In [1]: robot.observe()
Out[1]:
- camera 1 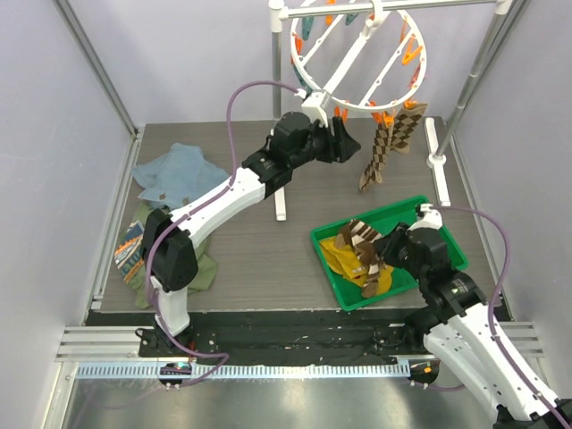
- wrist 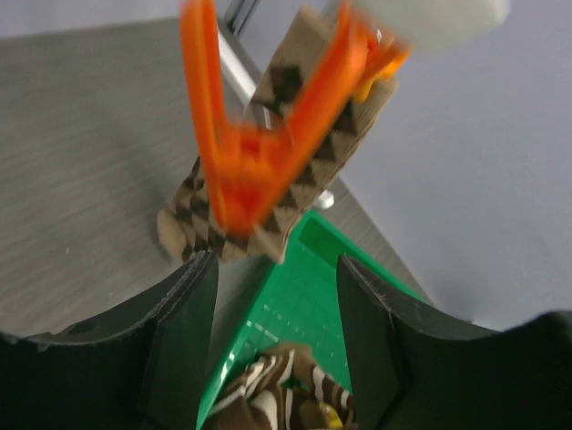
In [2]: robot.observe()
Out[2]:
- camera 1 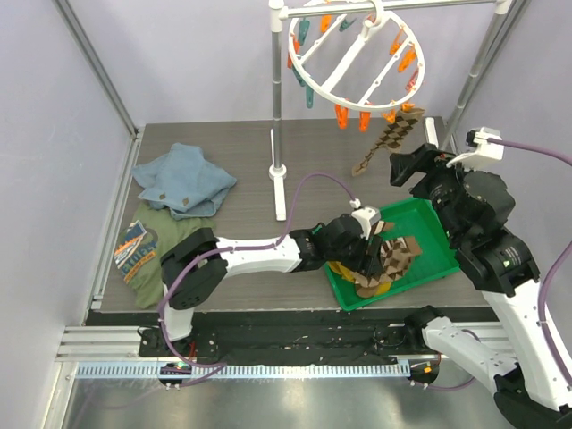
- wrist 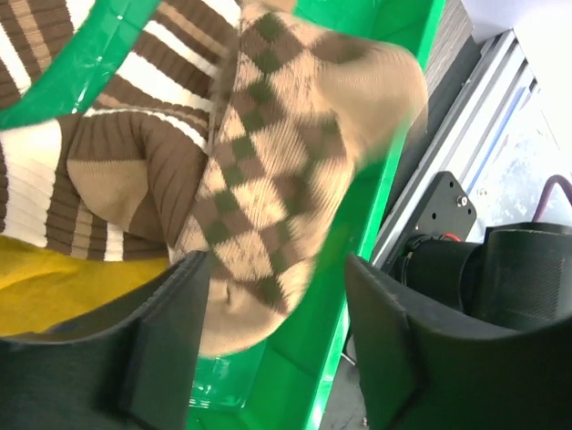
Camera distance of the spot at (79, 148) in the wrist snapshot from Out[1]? about 0.419 meters
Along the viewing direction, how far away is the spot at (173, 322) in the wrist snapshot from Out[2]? about 0.099 meters
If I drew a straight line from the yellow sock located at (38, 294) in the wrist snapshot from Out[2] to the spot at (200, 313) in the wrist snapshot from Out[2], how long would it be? about 0.084 meters
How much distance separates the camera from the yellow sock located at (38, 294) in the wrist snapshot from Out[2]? about 0.159 meters
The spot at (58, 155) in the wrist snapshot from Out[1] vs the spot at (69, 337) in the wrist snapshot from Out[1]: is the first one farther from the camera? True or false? true
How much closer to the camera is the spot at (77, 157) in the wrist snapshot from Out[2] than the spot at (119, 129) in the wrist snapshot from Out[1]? 0.291 meters
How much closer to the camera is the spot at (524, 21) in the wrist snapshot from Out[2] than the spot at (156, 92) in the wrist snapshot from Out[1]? 0.107 meters
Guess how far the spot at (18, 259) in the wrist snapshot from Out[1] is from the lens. about 0.344 meters
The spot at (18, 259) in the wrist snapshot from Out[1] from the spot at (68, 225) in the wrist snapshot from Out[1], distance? about 0.056 meters
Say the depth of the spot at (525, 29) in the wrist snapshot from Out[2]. about 0.409 meters
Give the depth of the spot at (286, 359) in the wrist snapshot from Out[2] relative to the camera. about 0.226 meters
